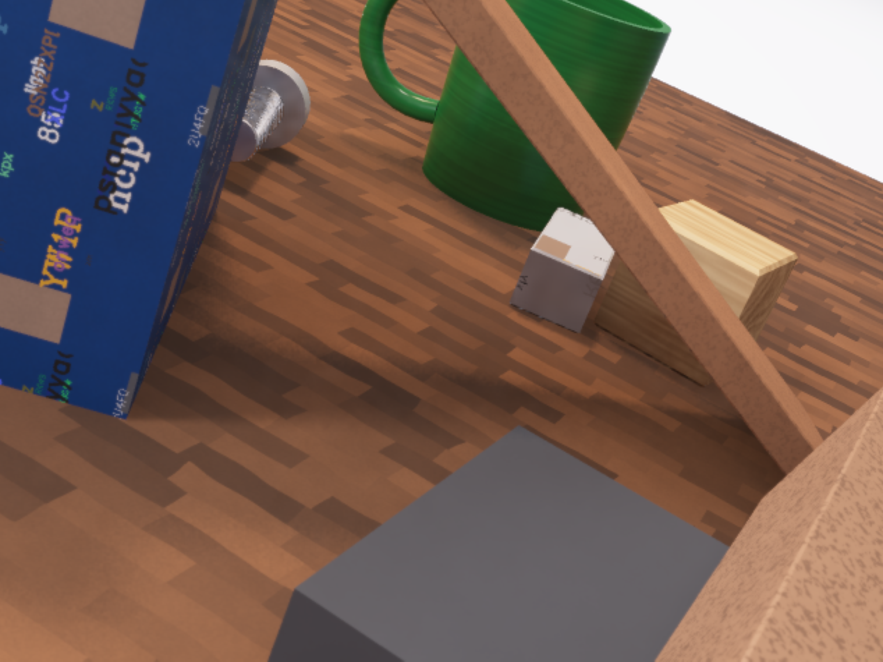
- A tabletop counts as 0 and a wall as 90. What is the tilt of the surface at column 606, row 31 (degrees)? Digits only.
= 90
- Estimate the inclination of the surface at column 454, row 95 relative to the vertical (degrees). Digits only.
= 3
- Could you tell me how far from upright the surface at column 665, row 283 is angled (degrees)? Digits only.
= 0
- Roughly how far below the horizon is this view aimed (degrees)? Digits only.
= 23
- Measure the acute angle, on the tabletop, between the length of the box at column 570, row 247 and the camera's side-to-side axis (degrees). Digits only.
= 75
